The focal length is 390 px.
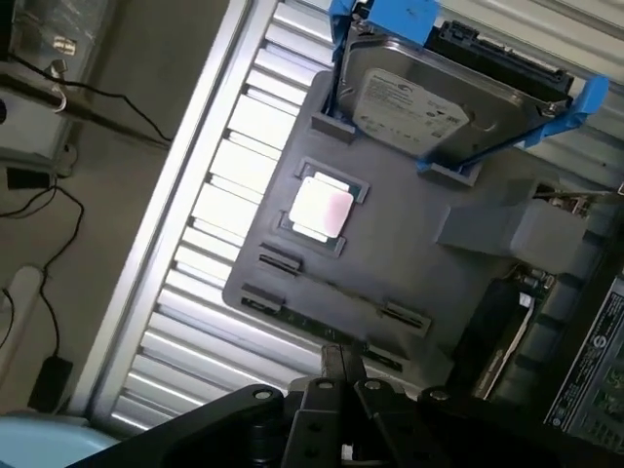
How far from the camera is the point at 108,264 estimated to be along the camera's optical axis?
48.05 inches

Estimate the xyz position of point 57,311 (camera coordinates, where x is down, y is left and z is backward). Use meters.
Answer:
(0.238, 0.830, -1.239)

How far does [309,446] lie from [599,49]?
0.387m

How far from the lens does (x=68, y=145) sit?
1186 mm

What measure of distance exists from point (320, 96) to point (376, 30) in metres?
0.149

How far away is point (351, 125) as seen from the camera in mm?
289

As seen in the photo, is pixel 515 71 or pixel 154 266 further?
pixel 154 266

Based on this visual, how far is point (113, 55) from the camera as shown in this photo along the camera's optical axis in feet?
3.797

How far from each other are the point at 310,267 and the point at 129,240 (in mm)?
1069

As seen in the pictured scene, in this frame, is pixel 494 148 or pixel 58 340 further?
pixel 58 340

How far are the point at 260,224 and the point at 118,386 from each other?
191 millimetres

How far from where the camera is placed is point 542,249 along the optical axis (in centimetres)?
17.5

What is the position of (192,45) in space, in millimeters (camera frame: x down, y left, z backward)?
(-583, 358, -1149)

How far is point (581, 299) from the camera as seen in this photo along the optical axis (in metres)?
0.307

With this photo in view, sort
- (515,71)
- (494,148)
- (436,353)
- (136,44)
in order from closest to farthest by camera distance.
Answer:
1. (515,71)
2. (494,148)
3. (436,353)
4. (136,44)

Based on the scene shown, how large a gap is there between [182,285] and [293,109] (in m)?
0.176

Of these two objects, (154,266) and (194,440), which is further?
(154,266)

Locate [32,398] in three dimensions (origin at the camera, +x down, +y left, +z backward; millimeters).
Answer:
(523, 911, -1240)

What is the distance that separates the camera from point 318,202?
298mm

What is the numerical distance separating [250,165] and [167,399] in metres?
0.216

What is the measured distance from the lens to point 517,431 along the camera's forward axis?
83 millimetres

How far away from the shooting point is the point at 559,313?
323mm

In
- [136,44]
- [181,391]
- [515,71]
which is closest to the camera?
[515,71]
